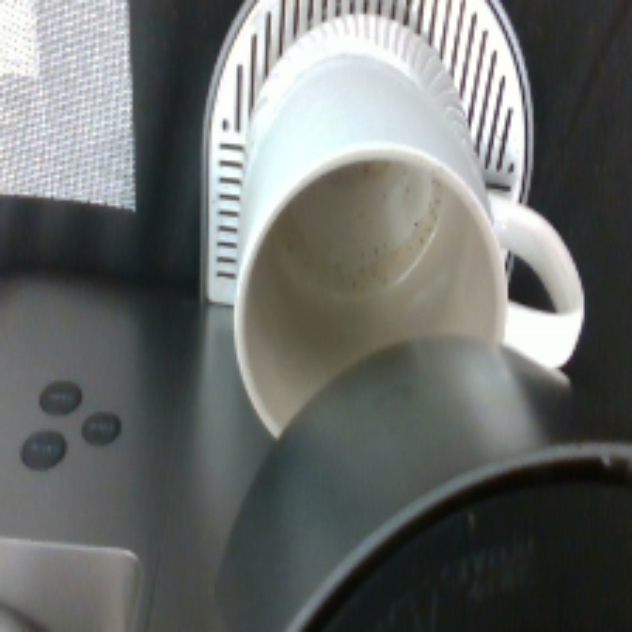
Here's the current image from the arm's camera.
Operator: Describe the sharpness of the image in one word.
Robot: Blurry
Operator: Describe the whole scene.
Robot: A white mug with brownish residue inside stands on a slotted metal tray that looks like a drip tray. Dark grey machine-like parts, including three small round buttons, are around it. A piece of light textured material lies on the dark surface at the upper left.
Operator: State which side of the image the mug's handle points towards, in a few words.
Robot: Towards the right
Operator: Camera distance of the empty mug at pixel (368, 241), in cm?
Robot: I'd estimate 32.3 cm.
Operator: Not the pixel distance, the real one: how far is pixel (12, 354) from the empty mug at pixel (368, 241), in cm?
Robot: The distance is about 16.0 cm.
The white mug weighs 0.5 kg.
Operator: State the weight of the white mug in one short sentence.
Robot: The white mug weighs 0.5 kg.
